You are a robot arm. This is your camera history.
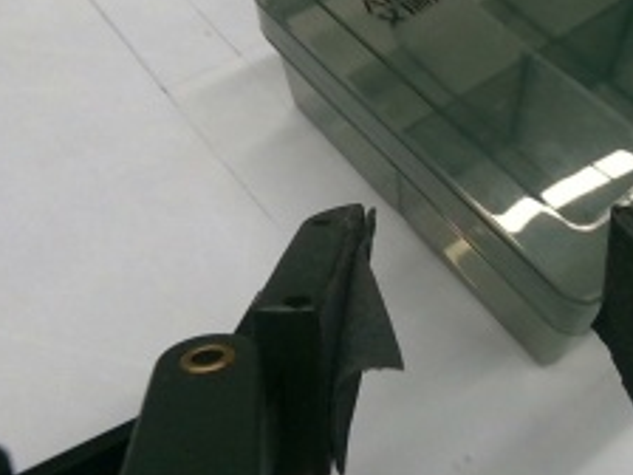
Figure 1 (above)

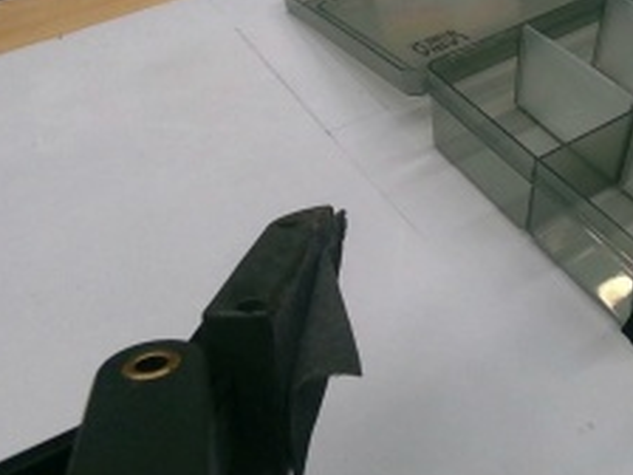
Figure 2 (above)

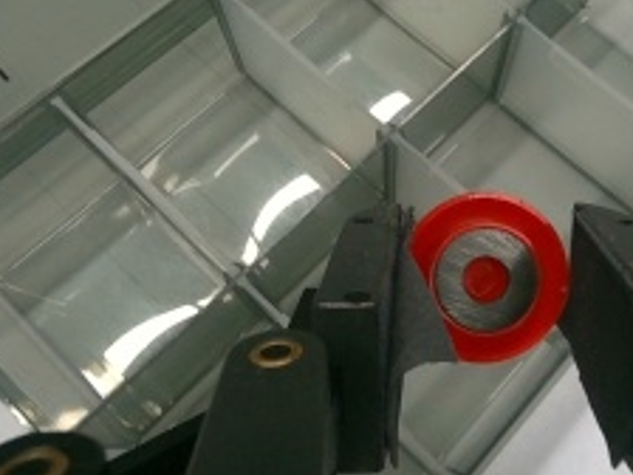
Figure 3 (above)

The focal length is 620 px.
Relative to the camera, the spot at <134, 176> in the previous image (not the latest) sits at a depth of twenty-seven centimetres.
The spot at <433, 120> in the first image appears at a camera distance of fifteen centimetres.
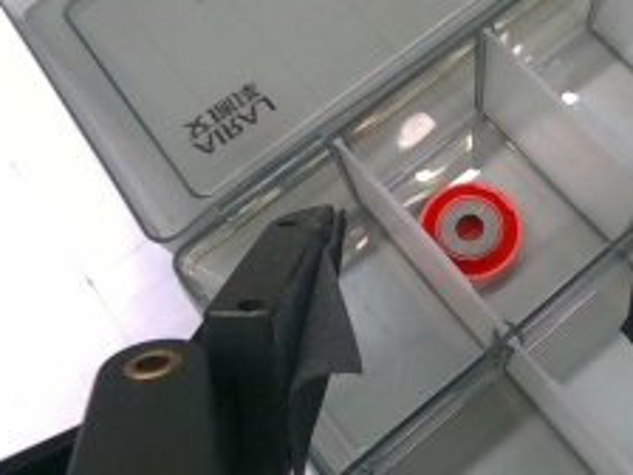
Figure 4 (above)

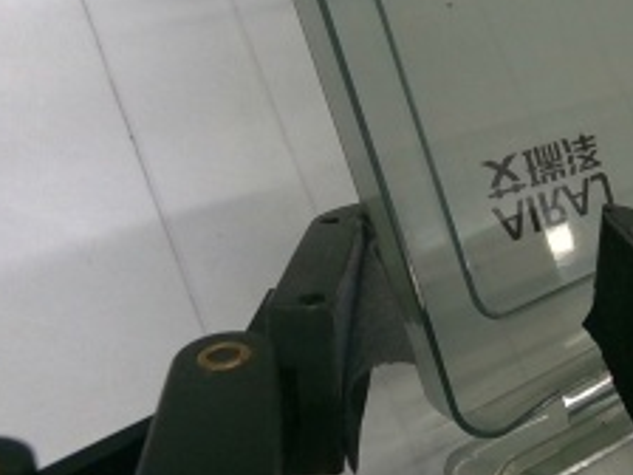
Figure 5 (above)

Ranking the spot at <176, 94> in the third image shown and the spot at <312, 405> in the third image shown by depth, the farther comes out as the spot at <176, 94> in the third image shown.
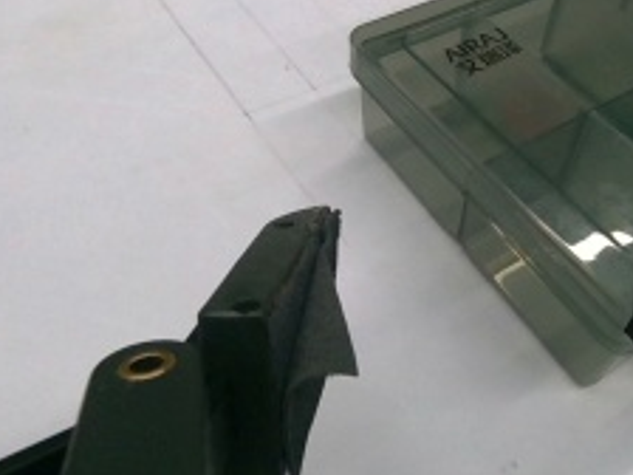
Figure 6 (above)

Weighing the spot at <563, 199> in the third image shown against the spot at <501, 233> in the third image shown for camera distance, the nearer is the spot at <501, 233> in the third image shown.
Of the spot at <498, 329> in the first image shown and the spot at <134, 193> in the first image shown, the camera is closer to the spot at <498, 329> in the first image shown.
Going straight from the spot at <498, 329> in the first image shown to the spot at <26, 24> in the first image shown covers twenty-two centimetres.
